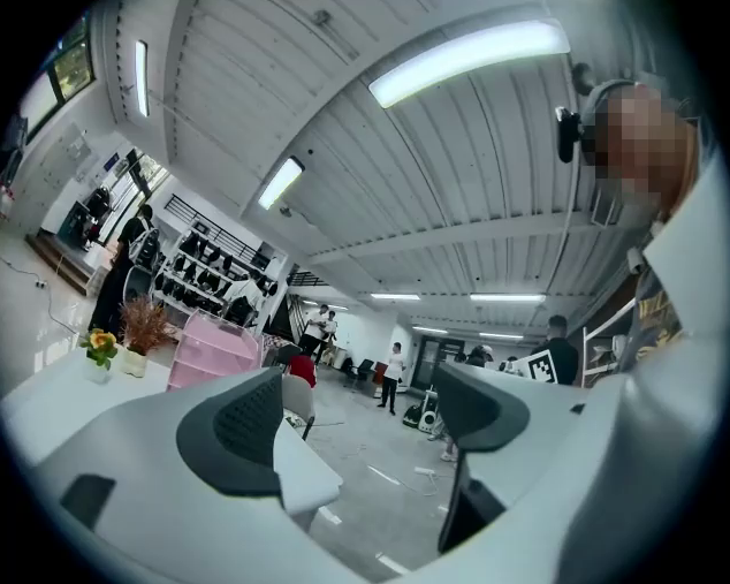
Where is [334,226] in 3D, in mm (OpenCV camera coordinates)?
(-508, -1093, 2755)

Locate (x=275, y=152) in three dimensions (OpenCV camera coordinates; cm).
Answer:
(-96.7, -150.5, 144.2)

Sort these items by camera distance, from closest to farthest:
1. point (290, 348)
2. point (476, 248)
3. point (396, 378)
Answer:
point (476, 248), point (290, 348), point (396, 378)

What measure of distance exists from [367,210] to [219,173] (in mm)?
2679

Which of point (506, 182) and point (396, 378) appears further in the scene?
point (396, 378)

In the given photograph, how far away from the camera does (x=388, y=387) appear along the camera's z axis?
12.603 feet

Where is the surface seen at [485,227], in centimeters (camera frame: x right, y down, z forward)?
(140.4, -74.4, 171.9)

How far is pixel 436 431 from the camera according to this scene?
2.488 meters

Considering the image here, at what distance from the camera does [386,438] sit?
2231 mm

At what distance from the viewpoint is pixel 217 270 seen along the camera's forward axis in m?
2.423

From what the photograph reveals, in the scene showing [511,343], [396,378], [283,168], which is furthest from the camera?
[511,343]

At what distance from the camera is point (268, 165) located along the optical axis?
1.618 meters

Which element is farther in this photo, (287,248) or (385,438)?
(287,248)

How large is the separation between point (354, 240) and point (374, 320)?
3218mm

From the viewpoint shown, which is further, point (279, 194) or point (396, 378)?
point (396, 378)

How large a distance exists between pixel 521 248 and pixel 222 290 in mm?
4552

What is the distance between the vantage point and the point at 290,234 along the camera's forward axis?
11.188ft

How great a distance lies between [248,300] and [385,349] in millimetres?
4055

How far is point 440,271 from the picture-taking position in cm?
300.1

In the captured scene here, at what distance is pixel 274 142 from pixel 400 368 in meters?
4.593

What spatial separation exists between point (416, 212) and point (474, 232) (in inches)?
29.62

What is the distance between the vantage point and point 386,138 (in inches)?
49.55

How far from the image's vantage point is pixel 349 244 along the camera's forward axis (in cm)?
314.0
